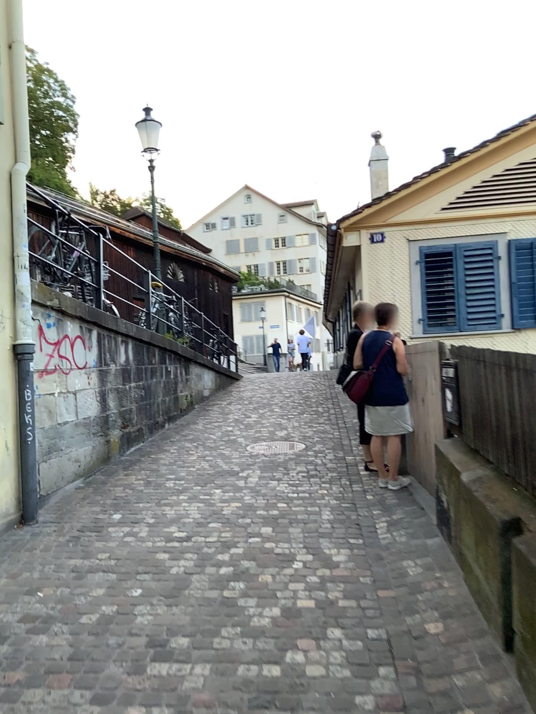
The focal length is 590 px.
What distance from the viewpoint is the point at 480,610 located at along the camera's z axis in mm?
2770

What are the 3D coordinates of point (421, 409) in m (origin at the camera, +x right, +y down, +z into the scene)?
(1.18, 0.46, 4.52)

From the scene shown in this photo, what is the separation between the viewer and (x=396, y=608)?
2.94 metres

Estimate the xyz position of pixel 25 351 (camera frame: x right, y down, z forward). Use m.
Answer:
(-1.85, 0.02, 4.54)

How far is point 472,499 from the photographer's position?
2834mm

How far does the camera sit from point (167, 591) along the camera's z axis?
127 inches

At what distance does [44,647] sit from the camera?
106 inches

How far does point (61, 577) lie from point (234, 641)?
1.27 metres

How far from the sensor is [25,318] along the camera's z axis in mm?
4555

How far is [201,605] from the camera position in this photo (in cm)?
306

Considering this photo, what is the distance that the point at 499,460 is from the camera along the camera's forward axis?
2879 millimetres

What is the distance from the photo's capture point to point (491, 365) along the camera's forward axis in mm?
2877

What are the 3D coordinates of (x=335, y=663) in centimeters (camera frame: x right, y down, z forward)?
(29, 134, 253)

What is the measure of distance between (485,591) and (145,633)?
158 cm

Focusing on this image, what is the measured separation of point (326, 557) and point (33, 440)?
250 centimetres
